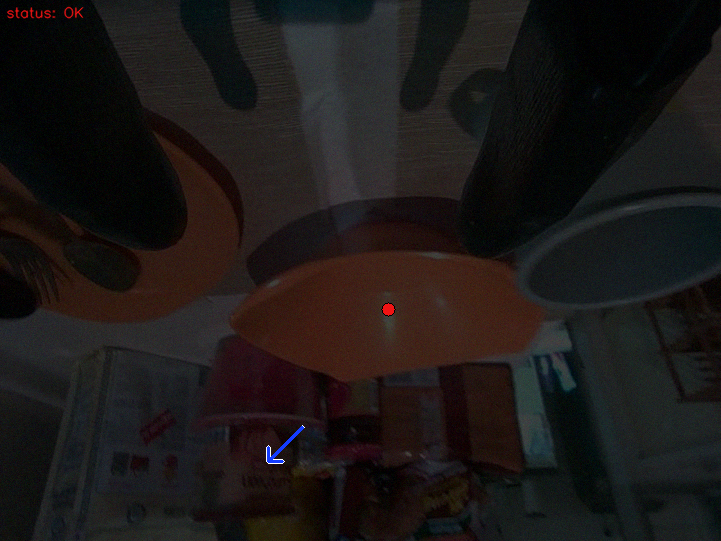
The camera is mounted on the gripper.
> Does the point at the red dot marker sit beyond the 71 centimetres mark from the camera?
no
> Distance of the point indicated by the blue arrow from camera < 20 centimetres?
no
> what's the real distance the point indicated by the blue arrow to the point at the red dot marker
roughly 18.7 centimetres
